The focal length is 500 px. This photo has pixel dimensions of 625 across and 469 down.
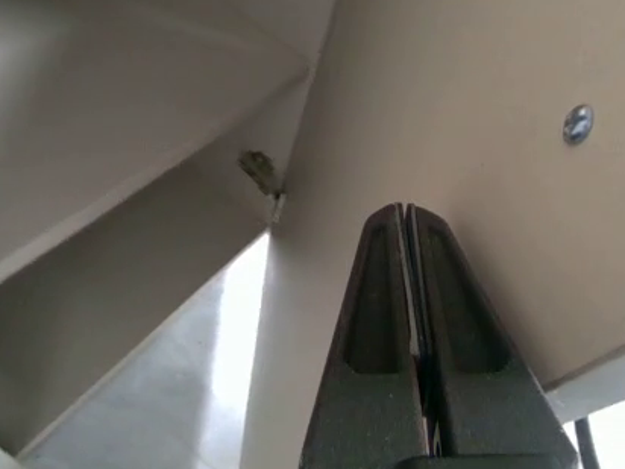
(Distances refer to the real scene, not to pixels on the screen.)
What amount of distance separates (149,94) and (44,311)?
0.294m

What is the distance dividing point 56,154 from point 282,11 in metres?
0.234

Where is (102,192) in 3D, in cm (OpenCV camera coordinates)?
(-14.1, -2.9, 35.0)

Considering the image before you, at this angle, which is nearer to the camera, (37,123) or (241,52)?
(37,123)

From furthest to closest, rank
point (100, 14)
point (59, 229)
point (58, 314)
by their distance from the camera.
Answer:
point (58, 314)
point (100, 14)
point (59, 229)

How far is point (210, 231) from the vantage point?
0.679 metres

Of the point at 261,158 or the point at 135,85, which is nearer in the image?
the point at 135,85

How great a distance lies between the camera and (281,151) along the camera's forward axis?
571 mm

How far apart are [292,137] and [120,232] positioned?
25.5cm

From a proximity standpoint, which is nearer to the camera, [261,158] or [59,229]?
[59,229]

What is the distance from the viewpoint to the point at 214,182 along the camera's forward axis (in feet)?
2.278

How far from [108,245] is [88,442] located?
0.242 metres

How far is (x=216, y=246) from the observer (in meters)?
0.672

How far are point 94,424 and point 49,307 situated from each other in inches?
6.71

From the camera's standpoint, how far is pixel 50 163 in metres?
0.351

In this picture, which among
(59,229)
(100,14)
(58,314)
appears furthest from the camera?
(58,314)

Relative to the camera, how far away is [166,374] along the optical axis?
687 mm

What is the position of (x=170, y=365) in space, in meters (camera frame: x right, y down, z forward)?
(-0.193, 0.180, 0.694)

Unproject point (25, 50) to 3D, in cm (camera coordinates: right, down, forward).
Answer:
(-21.6, -13.9, 39.9)

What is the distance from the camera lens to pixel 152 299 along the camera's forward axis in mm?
609

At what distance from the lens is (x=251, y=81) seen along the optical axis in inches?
17.78

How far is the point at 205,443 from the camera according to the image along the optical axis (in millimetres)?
653

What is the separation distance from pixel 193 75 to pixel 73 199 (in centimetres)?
15.8
